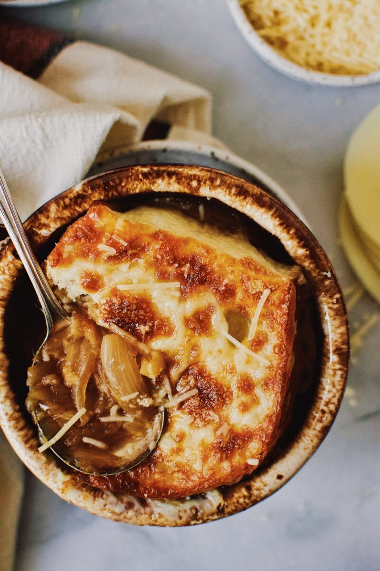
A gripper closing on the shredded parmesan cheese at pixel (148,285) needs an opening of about two millimetres.
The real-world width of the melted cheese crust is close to ninety-nine millimetres.
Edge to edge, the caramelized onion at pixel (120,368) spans eleven millimetres.
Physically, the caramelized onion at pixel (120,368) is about twenty-five millimetres in length.
